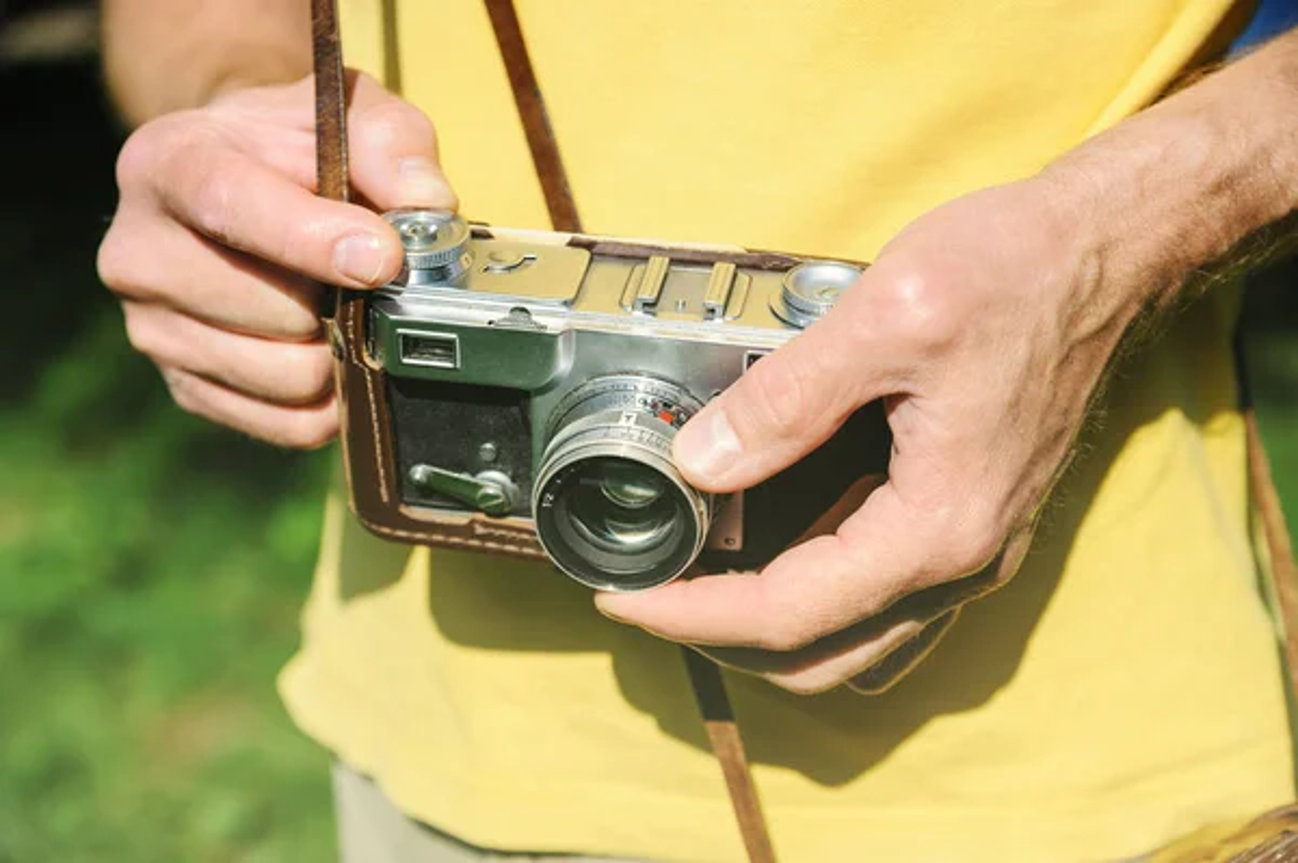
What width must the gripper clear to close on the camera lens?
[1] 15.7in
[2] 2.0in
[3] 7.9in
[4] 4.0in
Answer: 2
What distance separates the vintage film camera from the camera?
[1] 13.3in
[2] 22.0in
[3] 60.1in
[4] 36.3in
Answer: 2
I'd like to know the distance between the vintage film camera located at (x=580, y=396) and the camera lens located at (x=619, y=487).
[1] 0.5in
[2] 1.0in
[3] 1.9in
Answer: 2
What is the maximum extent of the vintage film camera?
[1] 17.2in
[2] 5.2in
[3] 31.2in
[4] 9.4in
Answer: 2
